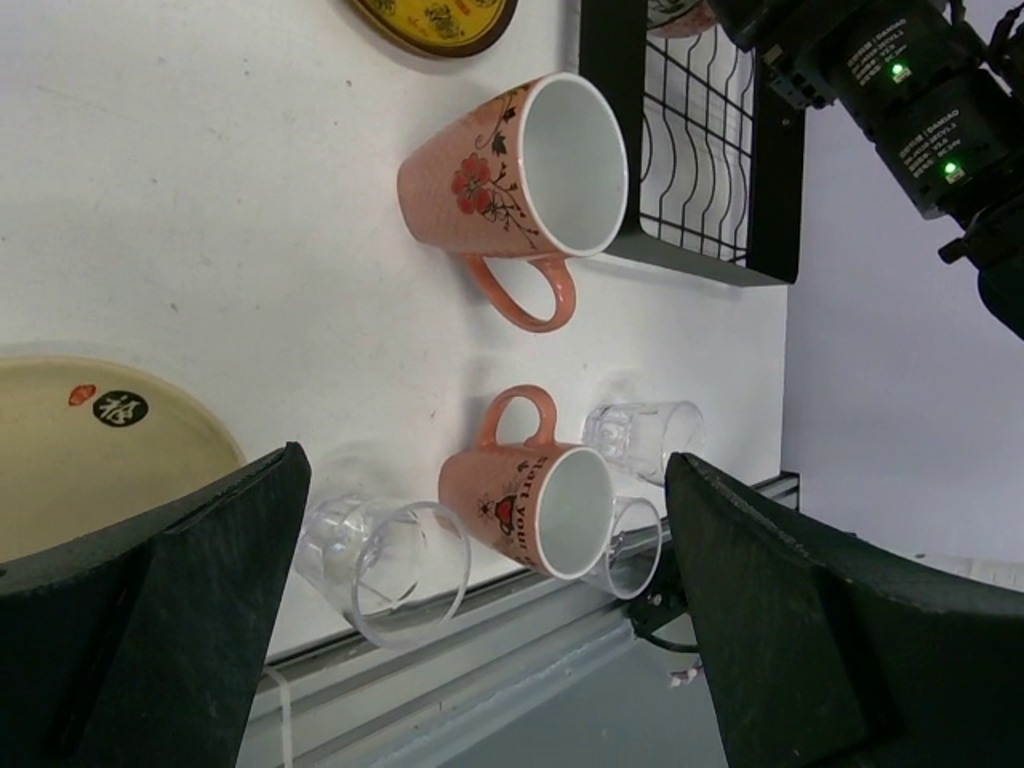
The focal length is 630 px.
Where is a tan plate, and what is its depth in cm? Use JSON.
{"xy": [96, 458], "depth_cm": 23.8}
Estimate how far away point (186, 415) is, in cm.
25.2
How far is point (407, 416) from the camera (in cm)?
35.0
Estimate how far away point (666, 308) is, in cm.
54.5
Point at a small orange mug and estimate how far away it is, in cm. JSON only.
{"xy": [538, 498], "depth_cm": 30.2}
